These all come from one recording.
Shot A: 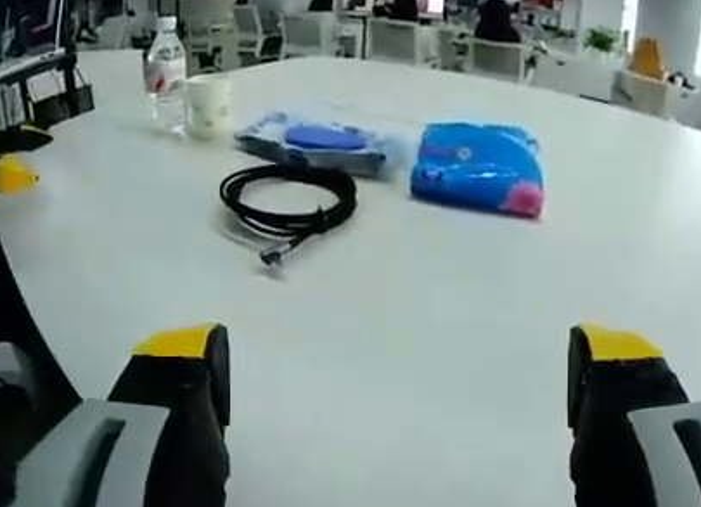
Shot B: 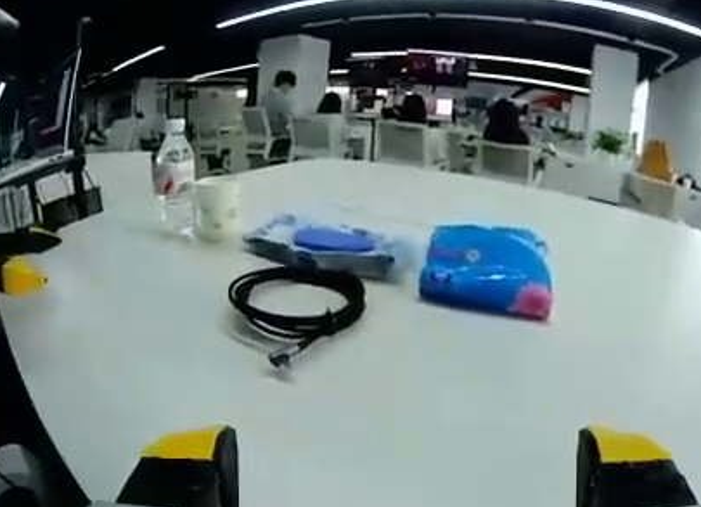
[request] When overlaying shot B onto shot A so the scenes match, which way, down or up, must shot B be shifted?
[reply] Up.
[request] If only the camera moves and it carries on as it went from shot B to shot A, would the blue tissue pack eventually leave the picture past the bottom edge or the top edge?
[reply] The top edge.
